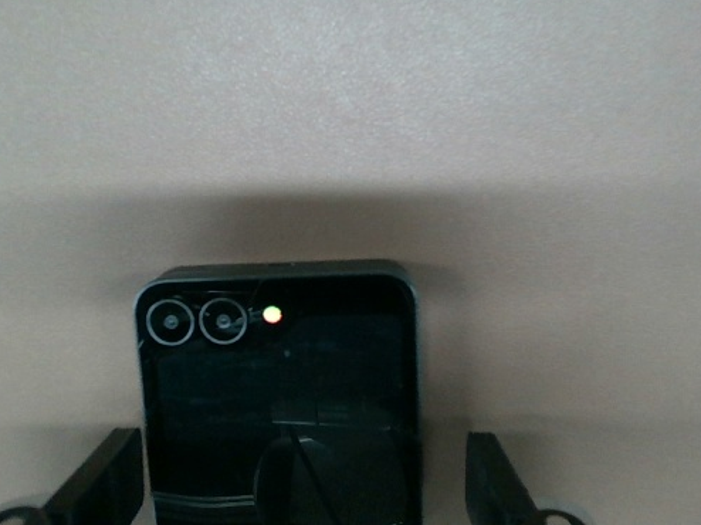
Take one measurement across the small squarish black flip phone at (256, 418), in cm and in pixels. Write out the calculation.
Real size ≈ 6.9 cm
Opposite edges: (144, 423), (419, 413)
Size in the image = √((419 - 144)² + (423 - 413)²) = 275 px
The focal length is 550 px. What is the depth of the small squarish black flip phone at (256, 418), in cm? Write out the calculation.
Distance from the camera = focal length · real size / size in the image = 550 · 6.9 / 275 = 13.8 cm
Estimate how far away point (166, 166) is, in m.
0.145
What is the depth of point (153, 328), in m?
0.133
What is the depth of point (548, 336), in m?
0.151
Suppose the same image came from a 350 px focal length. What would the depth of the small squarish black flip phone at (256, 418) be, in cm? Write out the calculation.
Distance from the camera = focal length · real size / size in the image = 350 · 6.9 / 275 = 8.8 cm
